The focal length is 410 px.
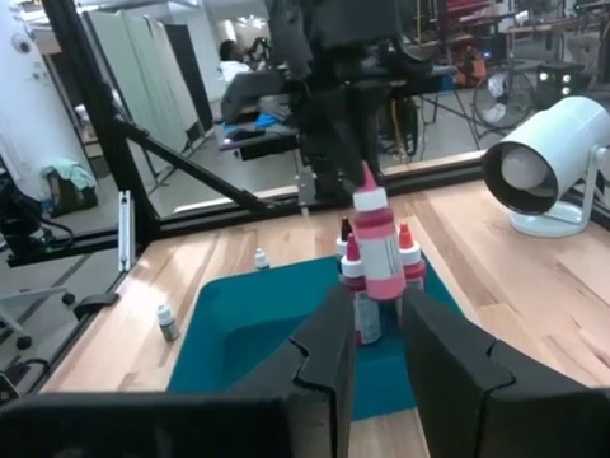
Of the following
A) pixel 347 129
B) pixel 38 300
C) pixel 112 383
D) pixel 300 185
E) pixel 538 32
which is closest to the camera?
pixel 347 129

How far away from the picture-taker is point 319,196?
80.8 cm

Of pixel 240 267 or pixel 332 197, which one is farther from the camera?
pixel 332 197

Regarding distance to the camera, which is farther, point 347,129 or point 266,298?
point 266,298

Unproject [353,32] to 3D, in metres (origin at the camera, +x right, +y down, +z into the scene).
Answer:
(0.035, -0.137, 0.286)

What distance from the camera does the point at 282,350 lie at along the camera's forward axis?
0.233 ft

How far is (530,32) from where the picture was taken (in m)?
3.781

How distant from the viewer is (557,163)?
1.550ft

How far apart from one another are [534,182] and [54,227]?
0.898 metres

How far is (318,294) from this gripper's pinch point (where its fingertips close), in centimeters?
39.2

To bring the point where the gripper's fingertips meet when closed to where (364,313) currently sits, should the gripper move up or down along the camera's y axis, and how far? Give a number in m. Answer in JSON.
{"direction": "down", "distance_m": 0.066}

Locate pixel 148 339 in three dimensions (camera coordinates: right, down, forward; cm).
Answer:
(-19.6, 13.8, 53.4)

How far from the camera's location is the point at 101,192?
409.4 cm

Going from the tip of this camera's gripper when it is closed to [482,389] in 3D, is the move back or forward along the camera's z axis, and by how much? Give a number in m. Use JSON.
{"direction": "back", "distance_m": 0.050}

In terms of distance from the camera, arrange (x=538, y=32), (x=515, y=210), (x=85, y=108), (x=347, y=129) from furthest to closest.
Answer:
(x=538, y=32)
(x=85, y=108)
(x=515, y=210)
(x=347, y=129)

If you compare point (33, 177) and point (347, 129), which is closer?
point (347, 129)

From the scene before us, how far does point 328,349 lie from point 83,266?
3313mm

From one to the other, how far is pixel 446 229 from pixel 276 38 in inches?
15.99

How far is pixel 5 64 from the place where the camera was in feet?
11.985

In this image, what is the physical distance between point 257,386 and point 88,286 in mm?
2971

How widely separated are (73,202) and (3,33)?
4.844 feet

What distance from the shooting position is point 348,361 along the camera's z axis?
80 mm

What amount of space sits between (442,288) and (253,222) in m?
0.499

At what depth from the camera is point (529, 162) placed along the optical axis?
0.509m

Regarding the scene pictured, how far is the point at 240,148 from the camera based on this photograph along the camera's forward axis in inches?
48.39

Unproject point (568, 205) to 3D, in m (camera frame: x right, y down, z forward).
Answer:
(0.381, -0.034, 0.565)

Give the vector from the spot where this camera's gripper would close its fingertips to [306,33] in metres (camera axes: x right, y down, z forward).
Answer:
(-0.017, -0.168, 0.208)
